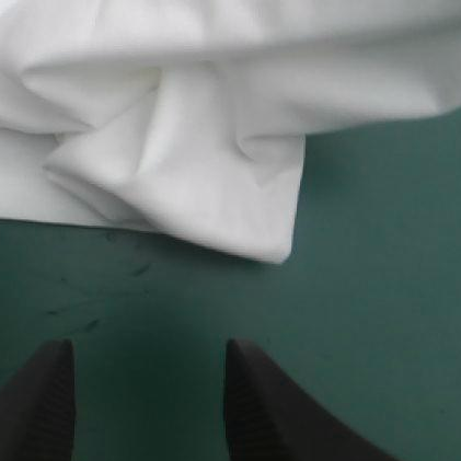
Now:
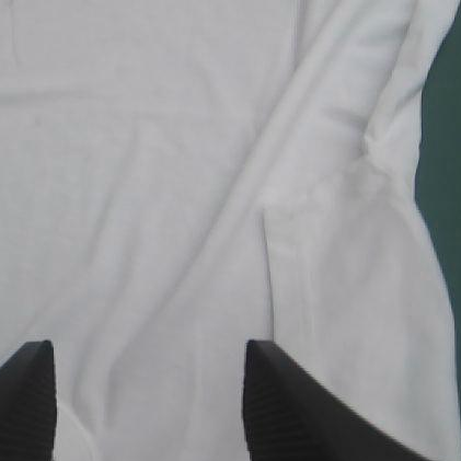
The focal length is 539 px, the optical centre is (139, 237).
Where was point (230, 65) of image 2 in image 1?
out of view
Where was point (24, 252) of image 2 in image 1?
out of view
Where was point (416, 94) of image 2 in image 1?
out of view
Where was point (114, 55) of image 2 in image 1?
out of view
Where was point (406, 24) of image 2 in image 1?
out of view
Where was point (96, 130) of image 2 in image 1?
out of view
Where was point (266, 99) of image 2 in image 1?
out of view
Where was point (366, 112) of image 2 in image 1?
out of view
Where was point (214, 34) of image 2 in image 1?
out of view
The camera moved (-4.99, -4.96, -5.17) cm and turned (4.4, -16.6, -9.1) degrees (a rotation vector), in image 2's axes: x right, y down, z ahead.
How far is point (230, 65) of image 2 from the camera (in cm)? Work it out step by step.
Match in image 1: out of view, so can't triangulate
Depth by eye ≈ 35.2 cm
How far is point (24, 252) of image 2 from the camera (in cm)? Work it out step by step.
Match in image 1: out of view, so can't triangulate
Depth by eye ≈ 35.3 cm
